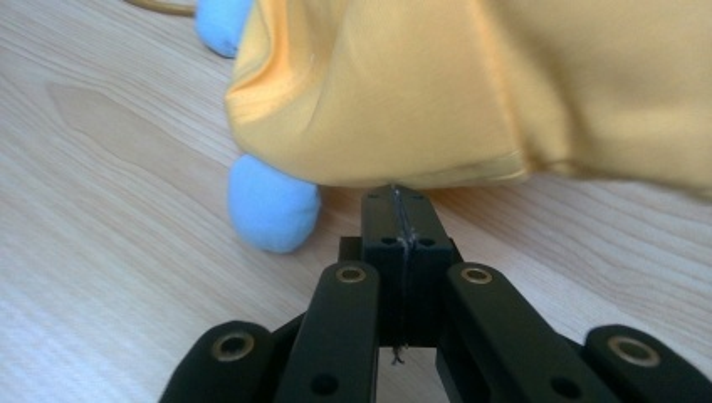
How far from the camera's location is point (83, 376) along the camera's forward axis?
12.1cm

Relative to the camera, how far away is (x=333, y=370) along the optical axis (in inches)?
1.98

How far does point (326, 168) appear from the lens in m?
0.126

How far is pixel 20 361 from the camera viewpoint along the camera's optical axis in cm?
12.2

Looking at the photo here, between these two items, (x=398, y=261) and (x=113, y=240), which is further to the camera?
(x=113, y=240)

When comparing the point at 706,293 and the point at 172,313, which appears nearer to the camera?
the point at 172,313

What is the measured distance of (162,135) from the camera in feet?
0.564

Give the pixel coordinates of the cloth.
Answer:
[437,93]

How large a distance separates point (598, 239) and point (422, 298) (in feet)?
0.421

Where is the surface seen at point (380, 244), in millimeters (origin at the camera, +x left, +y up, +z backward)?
(-5, -9, -80)

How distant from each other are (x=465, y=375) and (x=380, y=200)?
0.050 m

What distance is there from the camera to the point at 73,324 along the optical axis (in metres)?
0.129

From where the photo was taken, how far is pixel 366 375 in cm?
4.9

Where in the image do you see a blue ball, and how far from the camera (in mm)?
(272,212), 130 mm

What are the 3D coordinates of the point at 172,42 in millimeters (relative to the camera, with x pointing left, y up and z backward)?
(103, 89, -204)

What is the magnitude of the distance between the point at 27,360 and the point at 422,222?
0.139 m

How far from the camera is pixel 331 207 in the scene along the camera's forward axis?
0.528ft

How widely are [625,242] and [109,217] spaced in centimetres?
22.6

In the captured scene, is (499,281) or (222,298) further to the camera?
(222,298)
